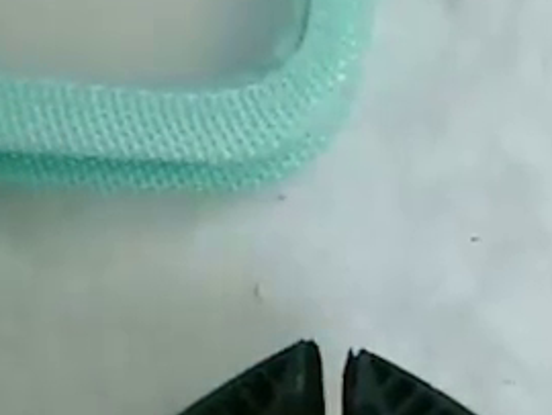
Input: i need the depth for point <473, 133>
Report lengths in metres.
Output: Approximately 0.180 metres
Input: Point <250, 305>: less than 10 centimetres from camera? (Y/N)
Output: N
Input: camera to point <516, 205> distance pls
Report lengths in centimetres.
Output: Approximately 17.8 centimetres
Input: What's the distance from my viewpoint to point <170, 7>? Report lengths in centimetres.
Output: Approximately 17.4 centimetres
